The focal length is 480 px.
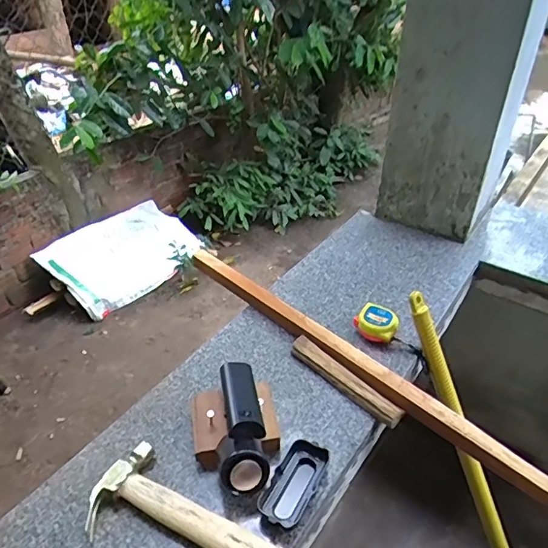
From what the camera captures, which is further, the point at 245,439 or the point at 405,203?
the point at 405,203

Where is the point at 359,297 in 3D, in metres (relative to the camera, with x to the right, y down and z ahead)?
(0.159, 0.043, 0.882)

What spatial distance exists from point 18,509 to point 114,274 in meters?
1.92

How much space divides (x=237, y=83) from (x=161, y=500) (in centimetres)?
253.0

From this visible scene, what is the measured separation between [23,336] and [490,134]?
2161 millimetres

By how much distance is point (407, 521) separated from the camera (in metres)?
1.16

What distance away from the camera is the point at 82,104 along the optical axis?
6.926 feet

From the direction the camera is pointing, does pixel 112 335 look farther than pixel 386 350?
Yes

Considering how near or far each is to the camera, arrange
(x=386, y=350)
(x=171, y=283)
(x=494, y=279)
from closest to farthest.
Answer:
(x=386, y=350) → (x=494, y=279) → (x=171, y=283)

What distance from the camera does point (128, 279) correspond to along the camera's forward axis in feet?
7.98

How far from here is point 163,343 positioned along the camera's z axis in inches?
87.99

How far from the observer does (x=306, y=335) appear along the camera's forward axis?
2.525ft

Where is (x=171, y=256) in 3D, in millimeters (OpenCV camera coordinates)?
(-536, -90, 2482)

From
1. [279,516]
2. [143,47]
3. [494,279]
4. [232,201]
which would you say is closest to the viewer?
[279,516]

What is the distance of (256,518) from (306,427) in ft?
0.45

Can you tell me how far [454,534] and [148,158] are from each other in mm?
2315

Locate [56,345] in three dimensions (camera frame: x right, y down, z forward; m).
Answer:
(-1.009, 0.332, 2.200)

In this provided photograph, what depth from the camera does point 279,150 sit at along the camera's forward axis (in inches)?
110.50

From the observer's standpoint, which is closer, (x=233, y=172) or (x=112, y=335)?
(x=112, y=335)

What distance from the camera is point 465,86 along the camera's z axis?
0.86 meters

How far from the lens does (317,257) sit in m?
0.97

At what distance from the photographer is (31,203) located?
227.0cm

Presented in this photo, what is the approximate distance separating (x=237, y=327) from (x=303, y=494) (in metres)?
0.32
